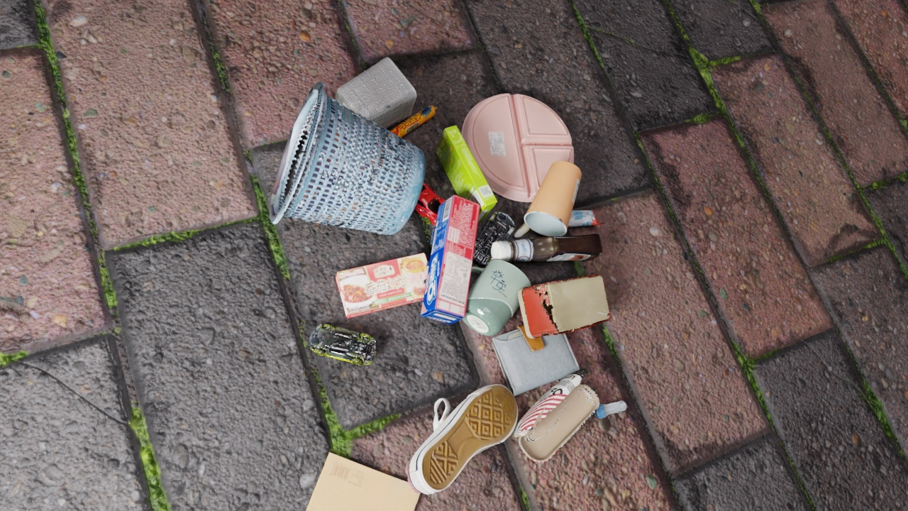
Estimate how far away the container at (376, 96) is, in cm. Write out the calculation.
Endpoints: (340, 104), (397, 66)
Real size: about 11.9 cm
Size in the image = sqrt((397 - 340)^2 + (104 - 66)^2) = 69 px
Focal length: about 650 px
Depth = focal length * real size / size in the image = 650 * 11.9 / 69 = 112.1 cm
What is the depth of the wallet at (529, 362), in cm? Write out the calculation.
Endpoints: (501, 369), (568, 342)
Real size: about 12.2 cm
Size in the image = sqrt((568 - 501)^2 + (369 - 342)^2) = 72 px
Depth = focal length * real size / size in the image = 650 * 12.2 / 72 = 110.1 cm
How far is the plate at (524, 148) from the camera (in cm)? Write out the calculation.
Endpoints: (473, 107), (542, 182)
Real size: about 19.3 cm
Size in the image = sqrt((542 - 473)^2 + (182 - 107)^2) = 102 px
Depth = focal length * real size / size in the image = 650 * 19.3 / 102 = 123.0 cm
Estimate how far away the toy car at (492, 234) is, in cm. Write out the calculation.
Endpoints: (511, 217), (473, 262)
Real size: about 10.3 cm
Size in the image = sqrt((511 - 473)^2 + (262 - 217)^2) = 59 px
Depth = focal length * real size / size in the image = 650 * 10.3 / 59 = 113.5 cm
